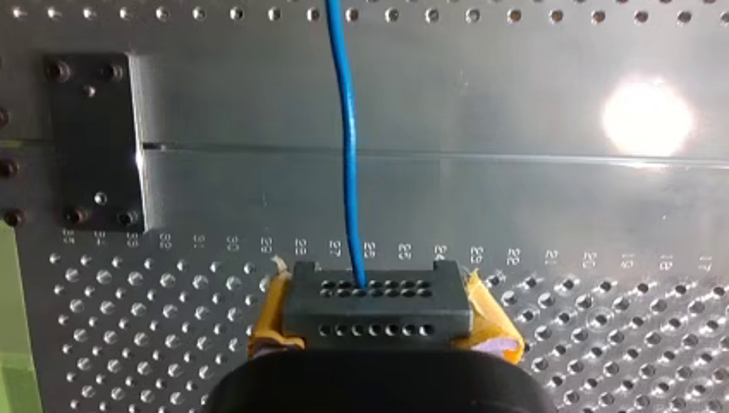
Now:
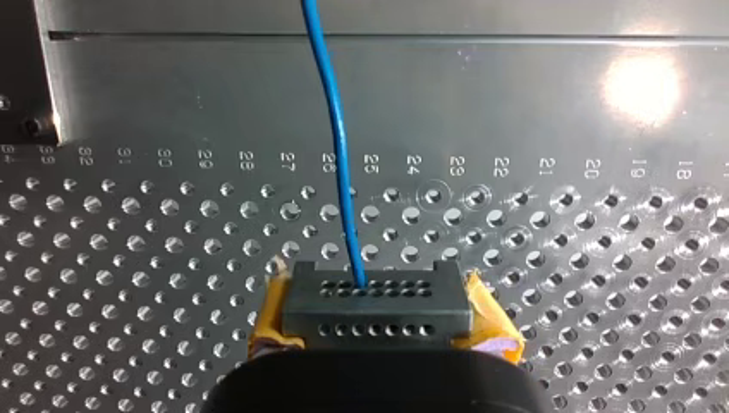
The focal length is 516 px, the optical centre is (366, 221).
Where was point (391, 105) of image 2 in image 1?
[422, 205]
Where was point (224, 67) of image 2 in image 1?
[285, 173]
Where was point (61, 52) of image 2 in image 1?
[151, 159]
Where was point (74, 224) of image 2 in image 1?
[150, 296]
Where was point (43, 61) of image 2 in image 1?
[137, 166]
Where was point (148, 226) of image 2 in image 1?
[214, 298]
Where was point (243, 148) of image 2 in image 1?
[298, 237]
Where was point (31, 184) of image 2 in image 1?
[116, 263]
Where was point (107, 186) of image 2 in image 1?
[181, 265]
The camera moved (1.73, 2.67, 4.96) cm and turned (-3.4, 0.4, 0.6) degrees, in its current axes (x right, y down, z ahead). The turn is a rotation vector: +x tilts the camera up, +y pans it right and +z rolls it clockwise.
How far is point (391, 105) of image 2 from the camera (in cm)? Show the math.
Match in image 1: (422, 205)
Lens distortion: small
Without the rotation = (422, 205) rotated by (3.4, -0.4, -0.6) degrees = (418, 174)
Disparity in y = 174 - 105 = 69 px
Pixels from centre = 174 - 221 = -47 px
Depth = (focal length · move down - pixels from centre · move ahead) / disparity = (516 · 2.67 - (-47) · 4.96) / 69 = (1377.72 - (-233.12)) / 69 = 1610.84 / 69 = 23.3 cm
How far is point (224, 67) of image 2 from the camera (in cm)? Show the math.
Match in image 1: (285, 173)
Lens distortion: small
Without the rotation = (285, 173) rotated by (3.4, -0.4, -0.6) degrees = (280, 143)
Disparity in y = 143 - 67 = 76 px
Pixels from centre = 143 - 221 = -78 px
Depth = (focal length · move down - pixels from centre · move ahead) / disparity = (516 · 2.67 - (-78) · 4.96) / 76 = (1377.72 - (-386.88)) / 76 = 1764.6 / 76 = 23.2 cm
